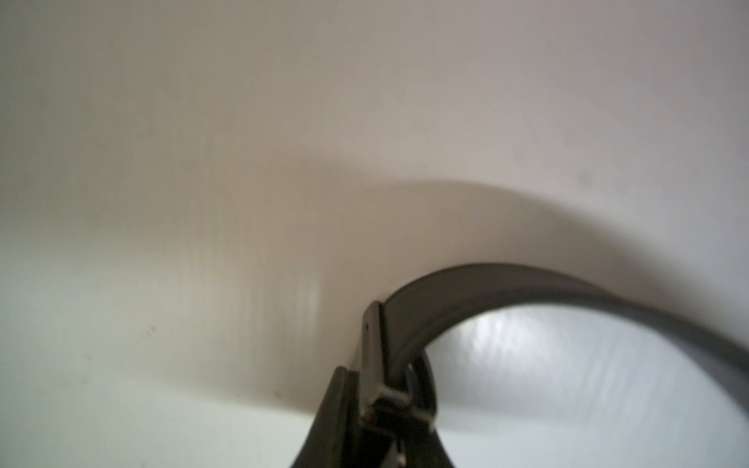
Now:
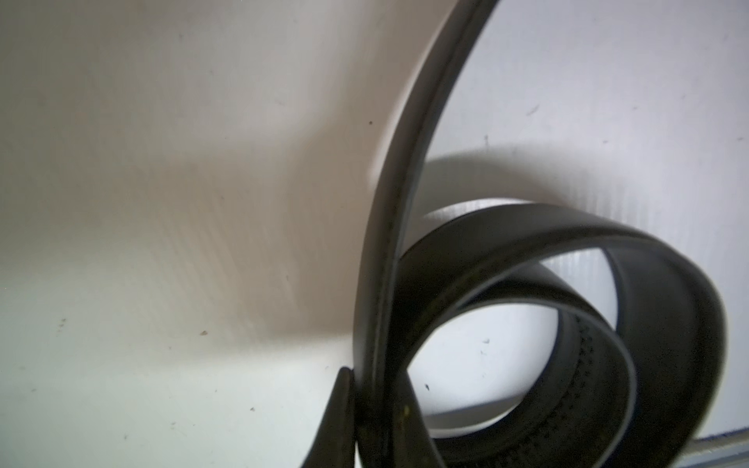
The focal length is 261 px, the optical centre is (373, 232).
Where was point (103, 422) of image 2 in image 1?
[132, 443]
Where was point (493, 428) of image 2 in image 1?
out of view
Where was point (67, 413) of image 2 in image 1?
[104, 419]
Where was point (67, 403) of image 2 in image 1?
[111, 410]
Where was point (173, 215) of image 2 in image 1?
[311, 279]
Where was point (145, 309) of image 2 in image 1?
[237, 352]
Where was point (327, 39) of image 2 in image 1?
[530, 187]
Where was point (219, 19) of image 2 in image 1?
[439, 139]
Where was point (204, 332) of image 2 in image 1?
[280, 395]
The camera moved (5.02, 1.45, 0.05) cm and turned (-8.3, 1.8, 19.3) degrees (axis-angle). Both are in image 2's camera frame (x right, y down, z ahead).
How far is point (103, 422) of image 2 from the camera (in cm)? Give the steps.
Match in image 1: (132, 443)
Lens distortion: small, but non-square pixels can throw off triangulation
Depth ≈ 12.1 cm
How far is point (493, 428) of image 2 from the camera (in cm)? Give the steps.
Match in image 1: out of view, so can't triangulate
Depth ≈ 13.4 cm
